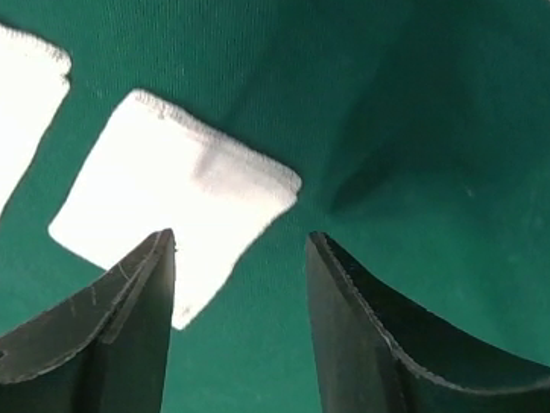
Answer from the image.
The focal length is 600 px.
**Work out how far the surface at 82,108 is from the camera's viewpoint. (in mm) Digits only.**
151

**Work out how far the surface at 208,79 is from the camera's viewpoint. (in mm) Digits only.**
139

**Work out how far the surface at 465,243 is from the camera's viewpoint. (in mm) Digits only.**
161

